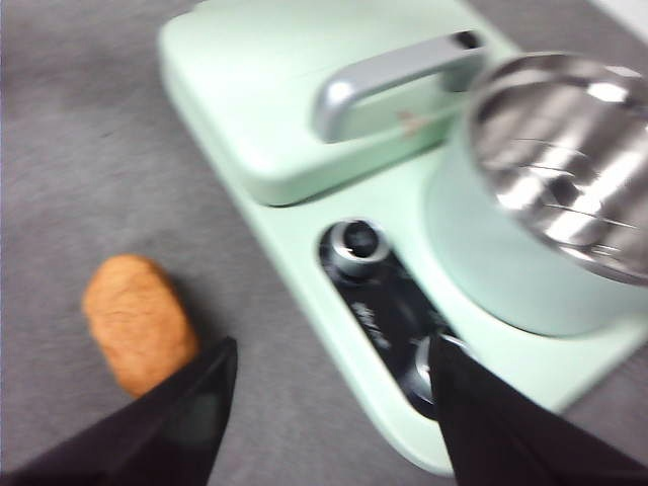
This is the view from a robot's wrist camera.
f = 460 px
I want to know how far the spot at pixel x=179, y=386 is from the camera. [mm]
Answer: 93 millimetres
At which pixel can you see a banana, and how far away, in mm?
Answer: Banana not found
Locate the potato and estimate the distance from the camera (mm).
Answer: x=137, y=319, 263 millimetres
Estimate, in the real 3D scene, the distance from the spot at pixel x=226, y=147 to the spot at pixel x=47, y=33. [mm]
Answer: 279 millimetres
